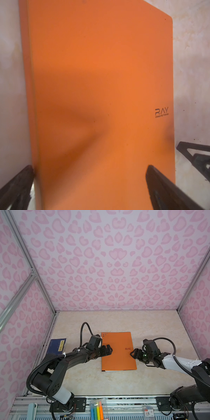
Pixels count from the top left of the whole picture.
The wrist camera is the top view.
lateral correction for the cover at x=97, y=82 = right
remaining end effector advance to the cover at x=97, y=82 = 54 mm
